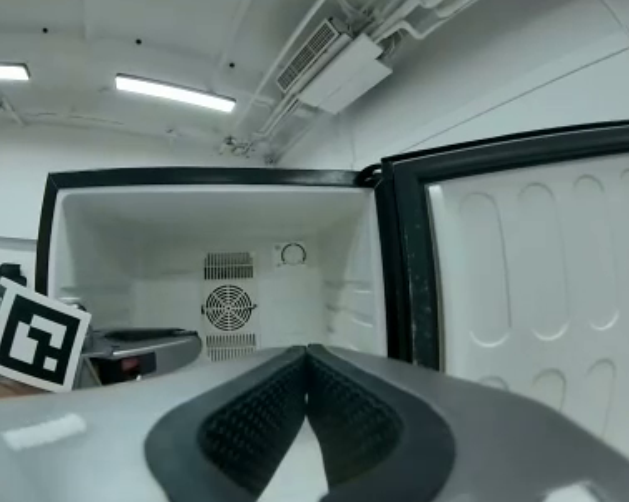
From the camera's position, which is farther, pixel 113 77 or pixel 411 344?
pixel 113 77

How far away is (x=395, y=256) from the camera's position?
0.255 meters

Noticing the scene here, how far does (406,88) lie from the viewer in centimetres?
213.8

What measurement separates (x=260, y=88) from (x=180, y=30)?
1.067m

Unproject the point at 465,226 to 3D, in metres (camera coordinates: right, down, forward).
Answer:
(0.146, -0.021, 0.223)

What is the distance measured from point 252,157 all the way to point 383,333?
435.0 cm

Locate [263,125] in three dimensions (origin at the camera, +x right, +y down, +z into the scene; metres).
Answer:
(-0.740, -1.817, 3.326)

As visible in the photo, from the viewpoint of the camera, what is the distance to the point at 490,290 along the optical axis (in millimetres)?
214

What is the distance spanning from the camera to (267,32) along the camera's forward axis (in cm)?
200.5

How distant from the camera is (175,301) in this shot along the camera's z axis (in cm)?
41.5

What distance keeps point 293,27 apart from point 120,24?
1798 millimetres

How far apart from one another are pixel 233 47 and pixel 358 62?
141.8 centimetres

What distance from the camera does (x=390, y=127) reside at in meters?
2.369

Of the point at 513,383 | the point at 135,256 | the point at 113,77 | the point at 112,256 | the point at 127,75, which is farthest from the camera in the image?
the point at 113,77

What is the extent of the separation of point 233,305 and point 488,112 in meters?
2.193

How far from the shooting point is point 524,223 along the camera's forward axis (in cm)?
20.0

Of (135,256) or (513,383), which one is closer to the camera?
(513,383)

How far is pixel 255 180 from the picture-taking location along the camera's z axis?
26.0 cm

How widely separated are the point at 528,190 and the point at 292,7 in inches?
108.58

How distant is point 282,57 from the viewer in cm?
188.1

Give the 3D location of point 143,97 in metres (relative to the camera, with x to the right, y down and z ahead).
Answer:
(-2.200, -1.919, 2.469)

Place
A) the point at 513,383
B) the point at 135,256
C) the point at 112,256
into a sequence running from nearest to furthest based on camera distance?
1. the point at 513,383
2. the point at 112,256
3. the point at 135,256

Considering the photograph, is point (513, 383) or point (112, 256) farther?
point (112, 256)
